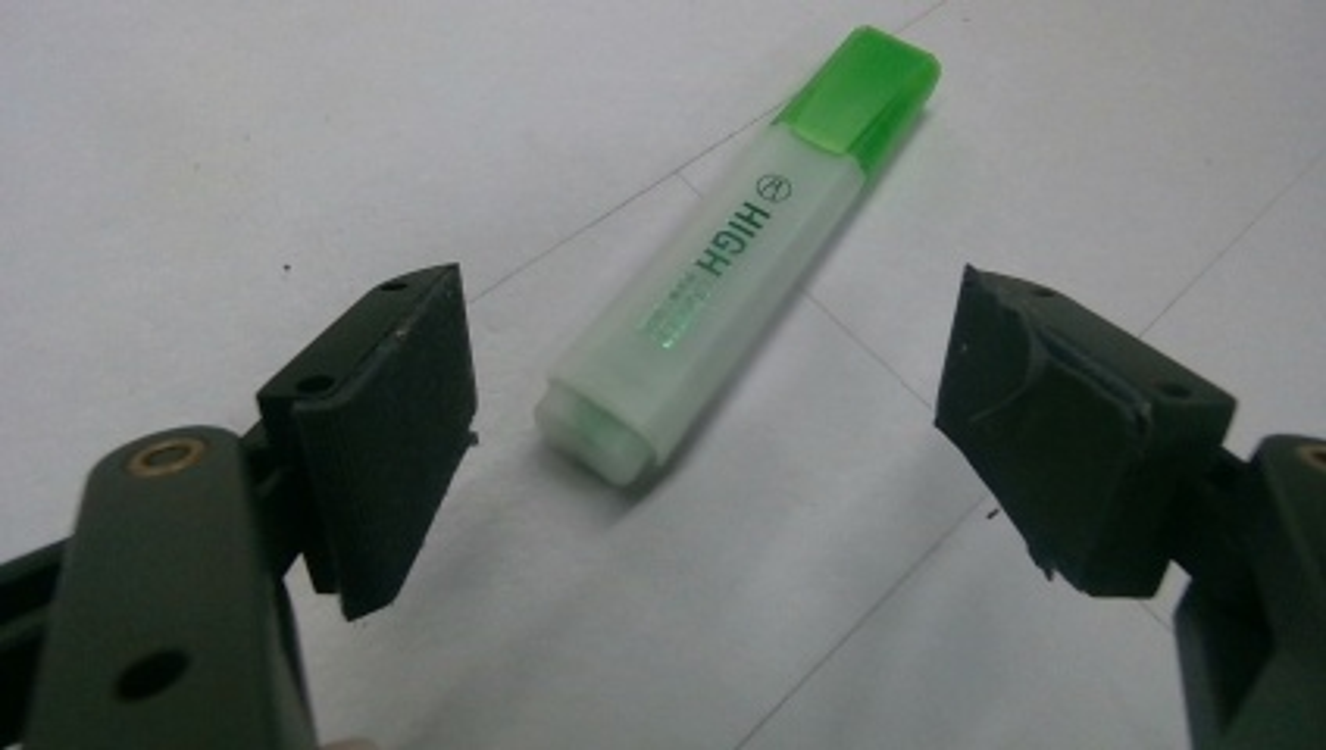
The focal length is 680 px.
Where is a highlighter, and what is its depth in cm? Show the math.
Location: (736, 260)
Opposite edges: (692, 213), (792, 288)
Size in the image = √((792 - 692)² + (288 - 213)²) = 125 px
Physical size ≈ 2.4 cm
Distance = focal length × physical size / size in the image = 680 × 2.4 / 125 = 13.1 cm
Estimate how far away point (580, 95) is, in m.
0.163
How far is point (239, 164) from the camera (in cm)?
15.1
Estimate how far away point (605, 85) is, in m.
0.165
